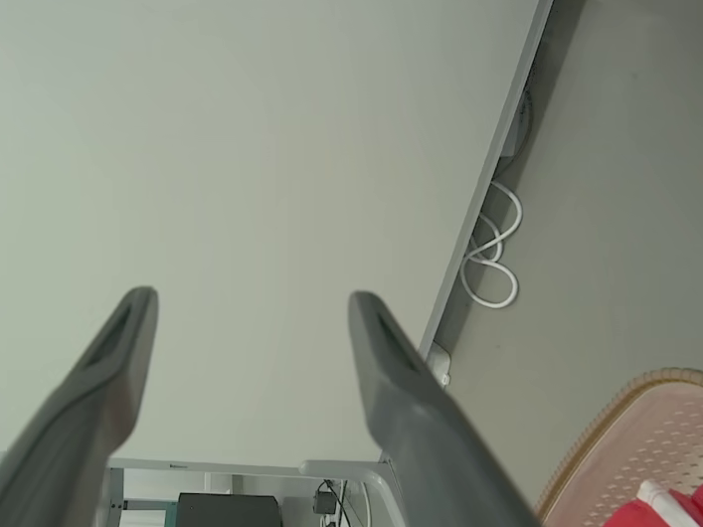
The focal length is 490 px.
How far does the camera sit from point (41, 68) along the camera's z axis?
0.570 metres

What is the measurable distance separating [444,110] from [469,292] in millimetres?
340

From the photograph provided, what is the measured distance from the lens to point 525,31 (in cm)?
72.2

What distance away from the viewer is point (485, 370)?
867 mm

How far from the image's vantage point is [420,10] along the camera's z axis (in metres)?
0.672

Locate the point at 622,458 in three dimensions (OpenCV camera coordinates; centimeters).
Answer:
(23.7, 17.3, 46.6)

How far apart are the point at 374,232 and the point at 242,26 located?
0.359 metres

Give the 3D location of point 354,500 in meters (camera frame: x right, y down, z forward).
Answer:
(0.008, 0.673, 1.376)

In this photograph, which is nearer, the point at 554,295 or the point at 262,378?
the point at 554,295

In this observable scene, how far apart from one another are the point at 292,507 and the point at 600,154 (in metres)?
1.891

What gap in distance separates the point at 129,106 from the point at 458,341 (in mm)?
698

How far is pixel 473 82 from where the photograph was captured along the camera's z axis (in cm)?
73.4

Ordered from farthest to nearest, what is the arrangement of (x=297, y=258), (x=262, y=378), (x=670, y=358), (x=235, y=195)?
(x=262, y=378) → (x=297, y=258) → (x=235, y=195) → (x=670, y=358)

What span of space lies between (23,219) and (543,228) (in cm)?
77.0

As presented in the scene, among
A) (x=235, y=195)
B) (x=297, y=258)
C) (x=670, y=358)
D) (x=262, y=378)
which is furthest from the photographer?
(x=262, y=378)

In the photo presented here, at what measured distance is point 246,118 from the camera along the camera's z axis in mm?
670

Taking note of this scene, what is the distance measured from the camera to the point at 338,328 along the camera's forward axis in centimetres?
86.4

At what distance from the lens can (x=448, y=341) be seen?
990 mm

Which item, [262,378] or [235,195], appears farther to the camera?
[262,378]

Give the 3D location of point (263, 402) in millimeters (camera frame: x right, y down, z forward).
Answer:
(-167, 263, 900)

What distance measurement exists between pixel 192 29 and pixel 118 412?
643 millimetres

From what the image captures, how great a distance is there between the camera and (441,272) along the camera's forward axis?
86.6cm

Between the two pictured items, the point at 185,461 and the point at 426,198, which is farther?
the point at 185,461
